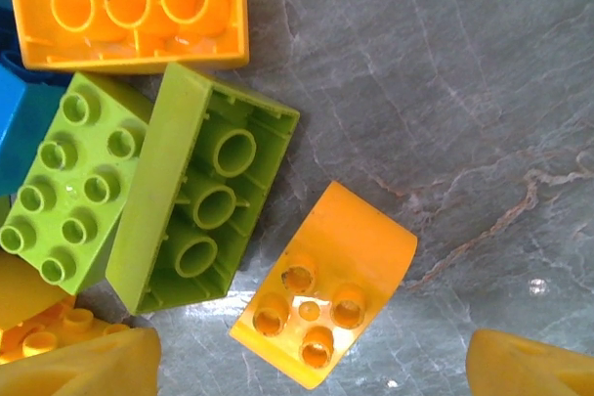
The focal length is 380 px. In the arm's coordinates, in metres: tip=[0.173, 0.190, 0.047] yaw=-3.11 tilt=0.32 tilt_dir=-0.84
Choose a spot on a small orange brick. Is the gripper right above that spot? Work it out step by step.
Small orange brick: pixel (324, 286)
Where the gripper would land: (325, 320)
Gap right in the picture: about -0.001 m
Gap up in the picture: about 0.009 m
Picture right, in the arm's axes = (cos(yaw), sin(yaw)) = (cos(-3.11), sin(-3.11)) = (-1.000, -0.032)
Picture up, in the arm's axes = (-sin(yaw), cos(yaw)) = (0.032, -1.000)
Move = gap right * picture right + gap up * picture up = -0.001 * (-1.000, -0.032) + 0.009 * (0.032, -1.000) = (0.001, -0.009) m
Target = tip + move = (0.173, 0.190) + (0.001, -0.009) = (0.174, 0.181) m
Length of the move = sqrt(0.001^2 + (-0.009)^2) = 0.009 m
Lined up (within 0.02 m)? 0.009 < 0.02, so yes
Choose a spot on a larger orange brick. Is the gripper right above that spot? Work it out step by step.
Larger orange brick: pixel (129, 17)
Where the gripper would land: (325, 320)
Gap right in the picture: about -0.052 m
Gap up in the picture: about 0.081 m
Picture right, in the arm's axes = (cos(yaw), sin(yaw)) = (cos(-3.11), sin(-3.11)) = (-1.000, -0.032)
Picture up, in the arm's axes = (-sin(yaw), cos(yaw)) = (0.032, -1.000)
Move = gap right * picture right + gap up * picture up = -0.052 * (-1.000, -0.032) + 0.081 * (0.032, -1.000) = (0.055, -0.079) m
Target = tip + move = (0.173, 0.190) + (0.055, -0.079) = (0.228, 0.111) m
Length of the move = sqrt(0.055^2 + (-0.079)^2) = 0.096 m
Lined up (within 0.02 m)? 0.096 >= 0.02, so no
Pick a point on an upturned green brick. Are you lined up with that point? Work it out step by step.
Upturned green brick: pixel (203, 218)
Where the gripper would land: (325, 320)
Gap right in the picture: about -0.033 m
Gap up in the picture: about 0.028 m
Picture right, in the arm's axes = (cos(yaw), sin(yaw)) = (cos(-3.11), sin(-3.11)) = (-1.000, -0.032)
Picture up, in the arm's axes = (-sin(yaw), cos(yaw)) = (0.032, -1.000)
Move = gap right * picture right + gap up * picture up = -0.033 * (-1.000, -0.032) + 0.028 * (0.032, -1.000) = (0.034, -0.027) m
Target = tip + move = (0.173, 0.190) + (0.034, -0.027) = (0.207, 0.163) m
Length of the move = sqrt(0.034^2 + (-0.027)^2) = 0.043 m
Lined up (within 0.02 m)? 0.043 >= 0.02, so no
